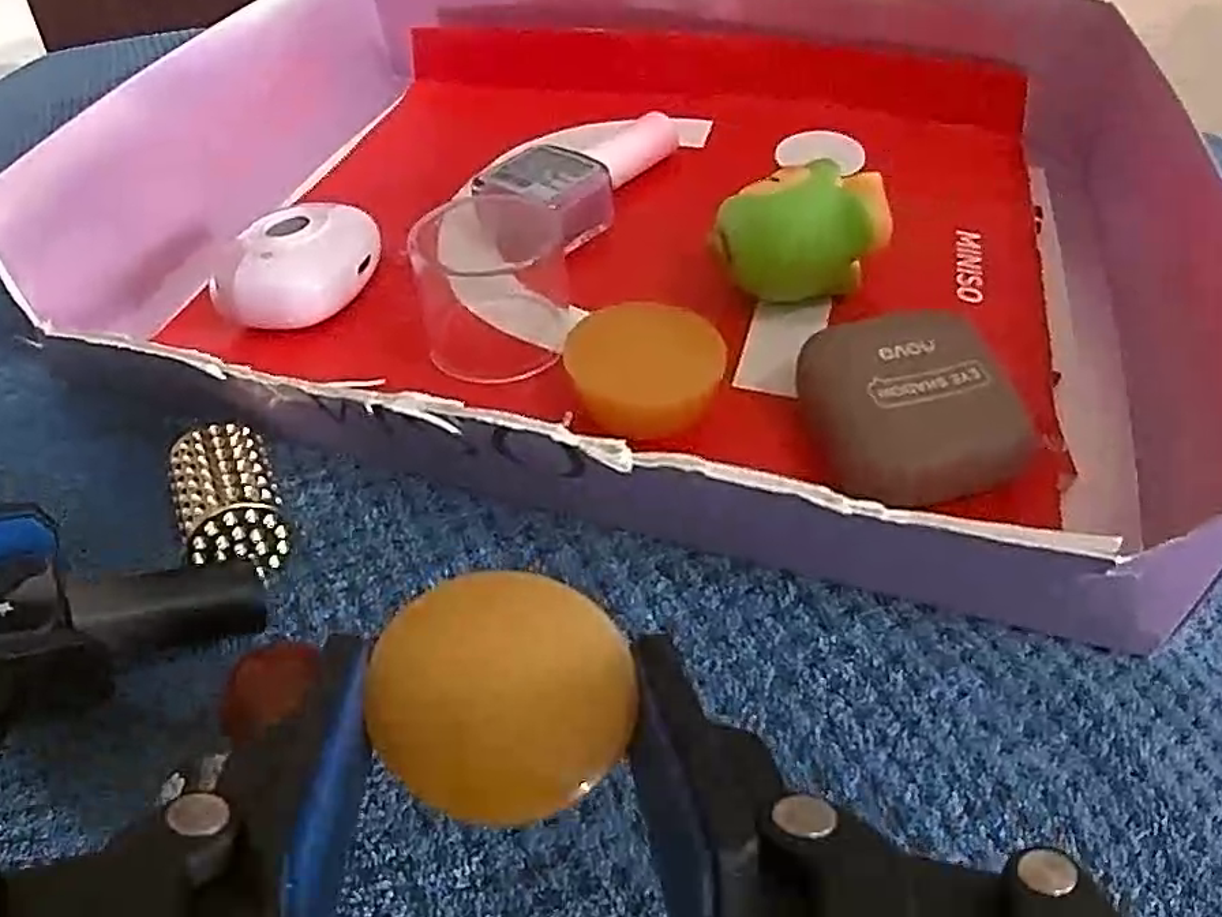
Assuming identical actual sizes, which would cover more pixels: the orange ball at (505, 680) or the orange disc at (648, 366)?
The orange ball.
Taking min over x of the image's centre point and the purple box at (1187, 408), which would be picked, the centre or the object?
The centre.
Making a collage where they overlap and the real depth order is kept, which of the orange disc or the orange ball goes in front?
The orange ball.
